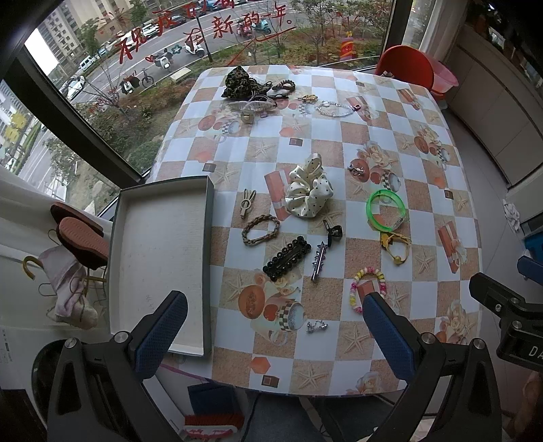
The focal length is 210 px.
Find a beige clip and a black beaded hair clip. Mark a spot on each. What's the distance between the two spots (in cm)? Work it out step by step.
Beige clip: pixel (247, 200), depth ~ 35.5 cm
Black beaded hair clip: pixel (285, 260), depth ~ 32.1 cm
Offset in the image plane ~ 11.6 cm
Depth offset = 35.5 - 32.1 = 3.4 cm
Total distance = sqrt(offset in the image plane**2 + depth offset**2) = sqrt(11.6**2 + 3.4**2) = 12.1 cm
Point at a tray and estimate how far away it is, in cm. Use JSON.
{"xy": [161, 237], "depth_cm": 34.5}
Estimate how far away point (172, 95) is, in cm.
161.6
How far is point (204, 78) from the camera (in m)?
0.49
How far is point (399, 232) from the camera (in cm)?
32.3
